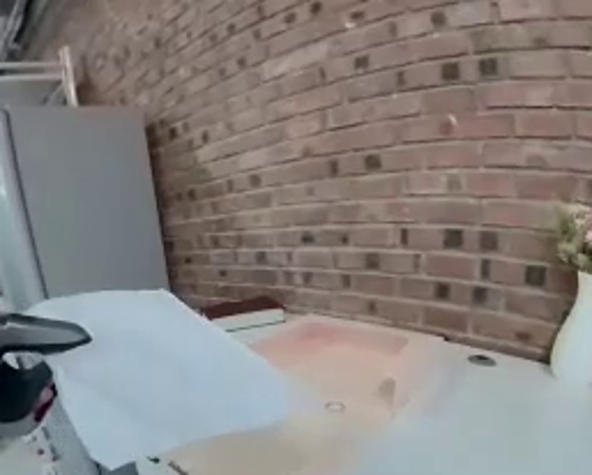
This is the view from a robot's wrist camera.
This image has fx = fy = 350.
<question>Let me know the depth of the spot at <35, 61>. (in meters) Roughly is fine.</question>
<answer>It's roughly 2.10 m from the lens.</answer>
<question>So how far away from us is the spot at <401, 404> in this picture? (in meters) Roughly is fine.</question>
<answer>0.58 m, roughly.</answer>
<question>How far away from the viewer does the spot at <160, 68> sit? (in meters) Roughly is fine.</question>
<answer>I'd estimate 1.43 m.</answer>
<question>Please give distance of the spot at <169, 257> from the spot at <401, 404>. (in meters) Roughly is fine.</question>
<answer>About 1.24 m.</answer>
<question>what depth is the spot at <413, 337> at
(in meters) Roughly is fine.</question>
<answer>I'd estimate 0.74 m.</answer>
<question>Quick one: depth of the spot at <63, 443>? (in meters) Roughly is fine.</question>
<answer>1.08 m.</answer>
